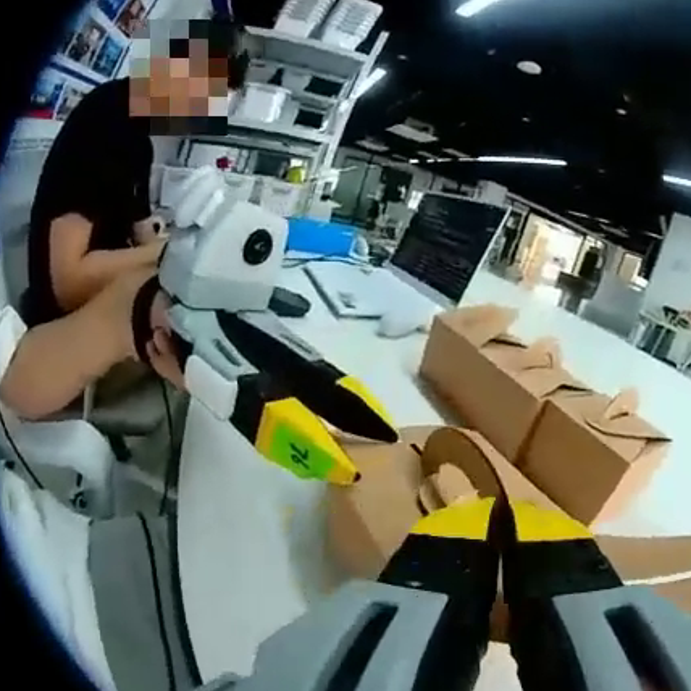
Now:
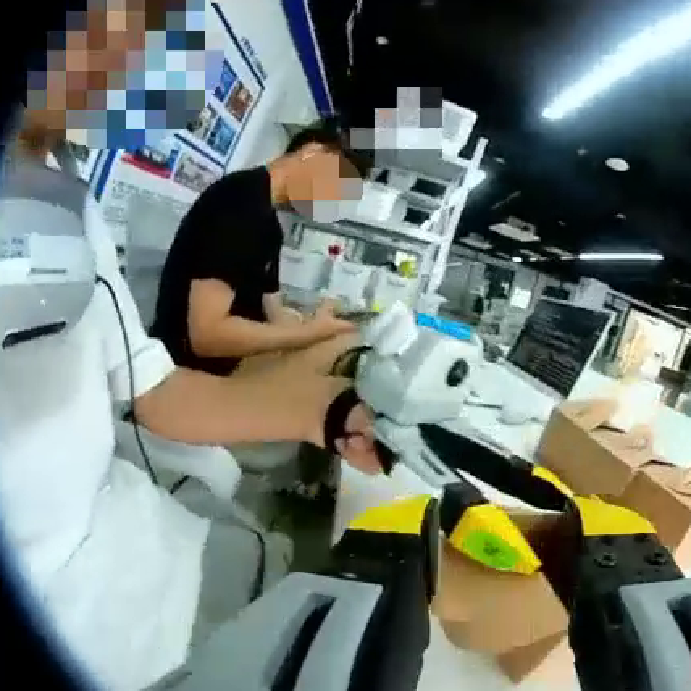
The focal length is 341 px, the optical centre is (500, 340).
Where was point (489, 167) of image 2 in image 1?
[390, 64]
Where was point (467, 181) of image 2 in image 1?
[362, 77]
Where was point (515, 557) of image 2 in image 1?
moved
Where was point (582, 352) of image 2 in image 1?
[473, 251]
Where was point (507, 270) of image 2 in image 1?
[404, 173]
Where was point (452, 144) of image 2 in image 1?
[351, 38]
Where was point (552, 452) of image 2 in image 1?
[437, 371]
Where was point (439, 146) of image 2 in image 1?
[337, 39]
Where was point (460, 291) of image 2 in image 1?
[355, 196]
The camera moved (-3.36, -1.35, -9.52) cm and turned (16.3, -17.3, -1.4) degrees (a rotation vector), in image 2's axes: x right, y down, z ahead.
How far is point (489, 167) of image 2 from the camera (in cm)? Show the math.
Same point in image 1: (390, 64)
Lens distortion: too large to triangulate
Depth by eye ≈ 394.4 cm
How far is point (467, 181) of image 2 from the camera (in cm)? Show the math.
Same point in image 1: (362, 77)
Lens distortion: too large to triangulate
Depth by eye ≈ 201.9 cm
